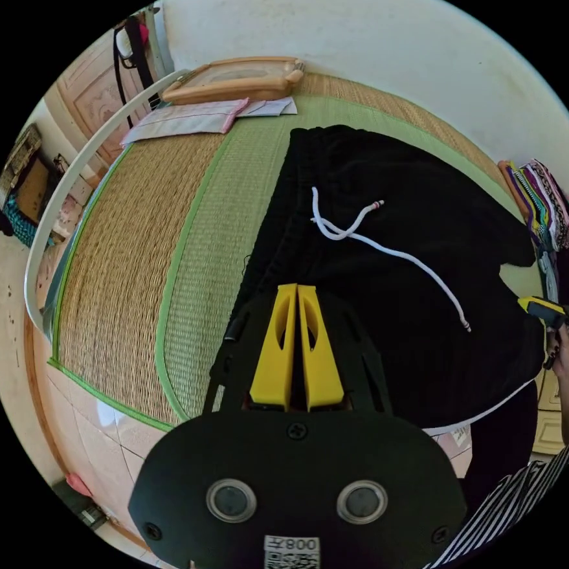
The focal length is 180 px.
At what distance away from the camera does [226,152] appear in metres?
0.306

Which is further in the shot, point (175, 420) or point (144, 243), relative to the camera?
point (144, 243)

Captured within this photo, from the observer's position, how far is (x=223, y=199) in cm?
27.4

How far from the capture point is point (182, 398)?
0.190 meters

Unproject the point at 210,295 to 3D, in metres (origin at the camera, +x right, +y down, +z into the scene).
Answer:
(-0.099, 0.014, 0.231)

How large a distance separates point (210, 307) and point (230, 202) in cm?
16.8

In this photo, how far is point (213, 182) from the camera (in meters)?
0.284

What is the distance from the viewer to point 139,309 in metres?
0.225

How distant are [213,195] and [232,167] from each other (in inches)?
2.83

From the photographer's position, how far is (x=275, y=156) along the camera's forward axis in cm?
30.3

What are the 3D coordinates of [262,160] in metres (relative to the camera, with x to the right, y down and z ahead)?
(-0.045, -0.232, 0.300)

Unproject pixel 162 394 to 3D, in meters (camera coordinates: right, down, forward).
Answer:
(-0.174, 0.149, 0.194)

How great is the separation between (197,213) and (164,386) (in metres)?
0.262

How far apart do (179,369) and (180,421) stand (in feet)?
0.244

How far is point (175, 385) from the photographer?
0.196 m

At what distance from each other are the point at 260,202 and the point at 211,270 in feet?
0.424

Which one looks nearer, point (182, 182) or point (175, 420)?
point (175, 420)

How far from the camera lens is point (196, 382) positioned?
0.198 m

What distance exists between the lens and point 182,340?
21.4 cm

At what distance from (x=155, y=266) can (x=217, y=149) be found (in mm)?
269
